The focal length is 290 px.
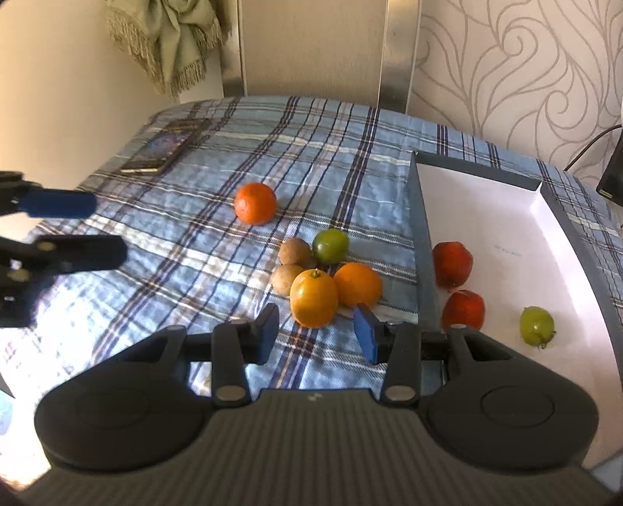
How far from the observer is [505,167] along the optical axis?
0.345 m

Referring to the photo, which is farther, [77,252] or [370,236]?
[370,236]

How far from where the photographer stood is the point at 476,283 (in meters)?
0.203

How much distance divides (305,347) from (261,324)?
0.085m

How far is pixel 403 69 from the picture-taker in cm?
41.7

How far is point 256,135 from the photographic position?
0.382 meters

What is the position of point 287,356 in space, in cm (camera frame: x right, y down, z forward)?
(-1.8, 7.1, 16.5)

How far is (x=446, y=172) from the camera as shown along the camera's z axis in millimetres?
282

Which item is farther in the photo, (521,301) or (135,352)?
(521,301)

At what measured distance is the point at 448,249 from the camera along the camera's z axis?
0.626 ft

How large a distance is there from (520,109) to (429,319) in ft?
1.732

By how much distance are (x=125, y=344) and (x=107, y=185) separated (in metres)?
0.253

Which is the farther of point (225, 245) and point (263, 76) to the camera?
point (263, 76)

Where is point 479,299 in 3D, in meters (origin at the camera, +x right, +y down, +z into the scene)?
(0.104, 0.039, 0.160)

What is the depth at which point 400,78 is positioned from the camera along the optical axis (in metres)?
0.430

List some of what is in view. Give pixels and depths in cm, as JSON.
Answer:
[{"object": "orange", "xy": [358, 284], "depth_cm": 18.0}, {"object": "yellow-orange citrus", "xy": [314, 298], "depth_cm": 16.7}, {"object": "lone tangerine", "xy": [255, 203], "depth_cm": 23.7}, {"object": "green lime", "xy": [330, 246], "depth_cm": 21.0}]

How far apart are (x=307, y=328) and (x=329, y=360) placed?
28mm

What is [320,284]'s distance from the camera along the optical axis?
16.8cm
